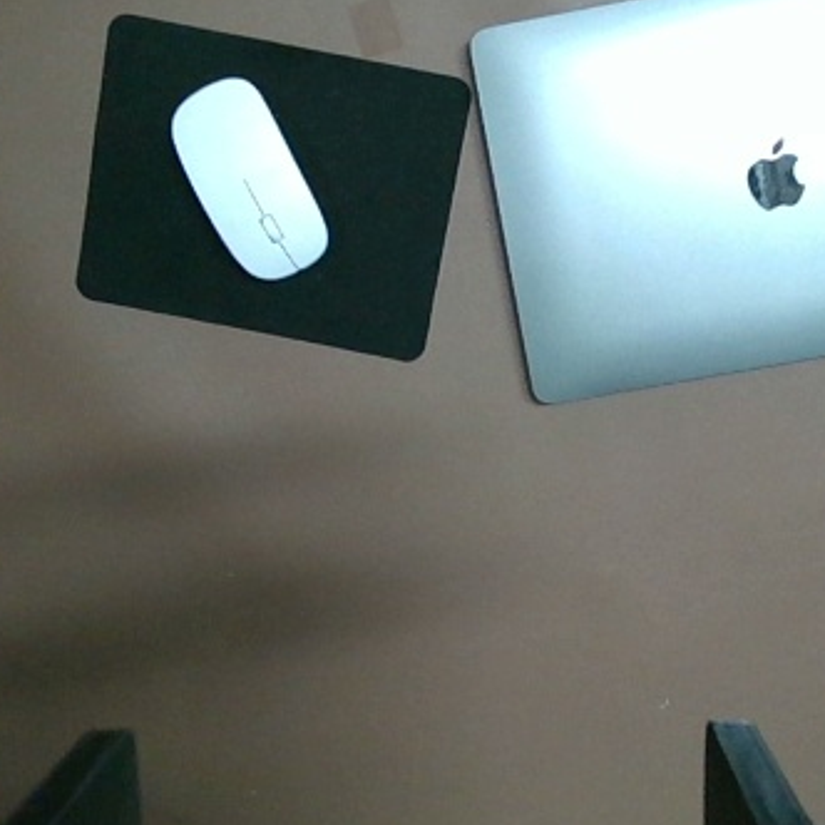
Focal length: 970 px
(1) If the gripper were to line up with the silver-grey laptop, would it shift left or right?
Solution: right
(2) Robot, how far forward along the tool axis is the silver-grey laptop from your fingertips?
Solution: 378 mm
